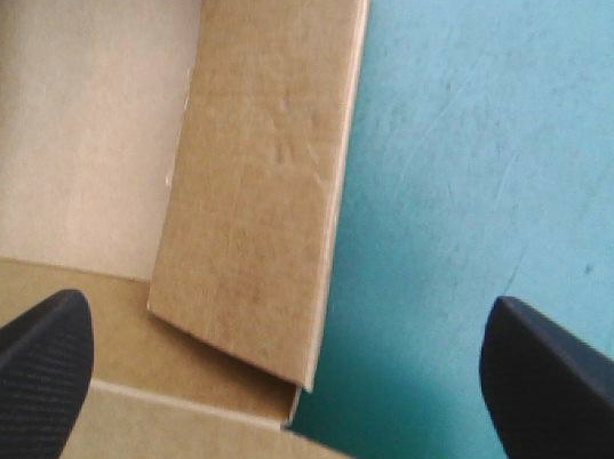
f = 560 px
In the gripper's camera frame, the direction toward the box at pixel (73, 57) is up.
Relative to the jaws, the side-to-side position of the teal-green cover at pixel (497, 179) is 4 inches right.
Only counting the approach direction, the teal-green cover is forward of the fingertip plane by 7 inches.
